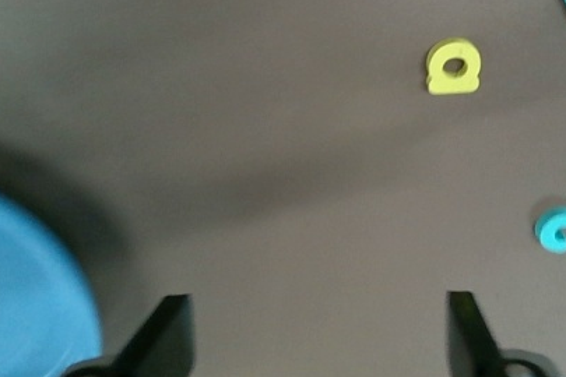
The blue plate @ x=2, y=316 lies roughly 0.221 m from the fingertips.
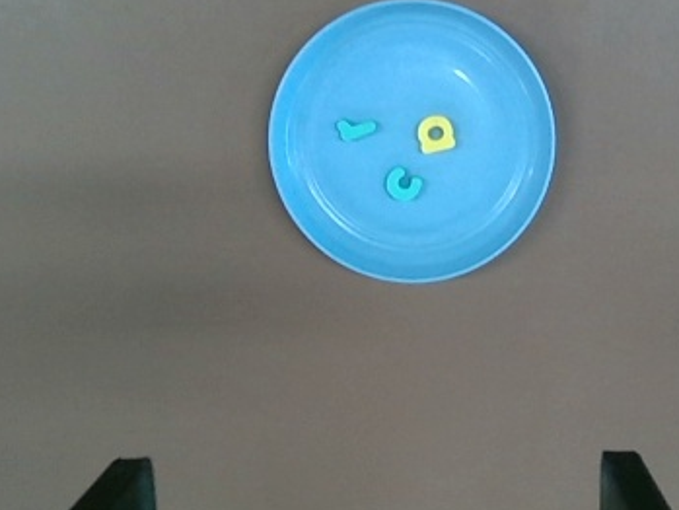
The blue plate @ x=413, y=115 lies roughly 0.387 m from the fingertips.
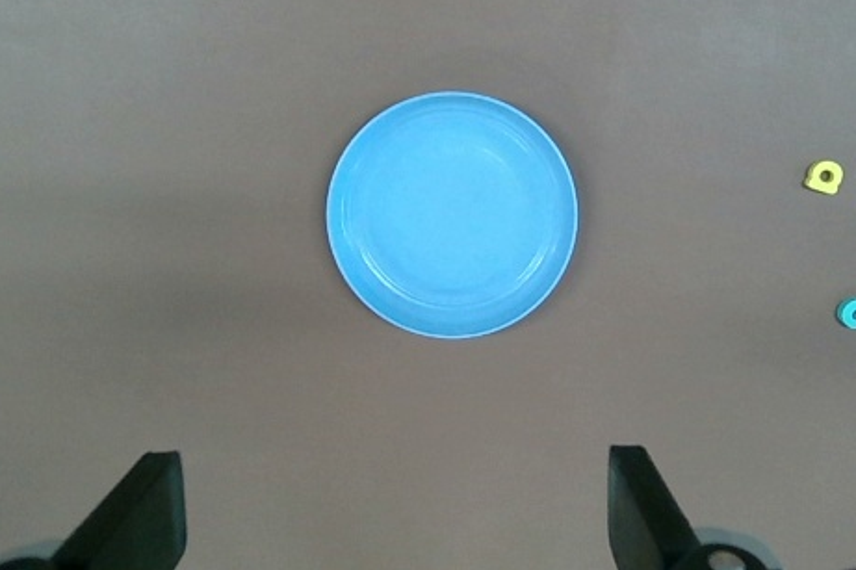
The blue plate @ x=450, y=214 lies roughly 0.423 m from the fingertips.
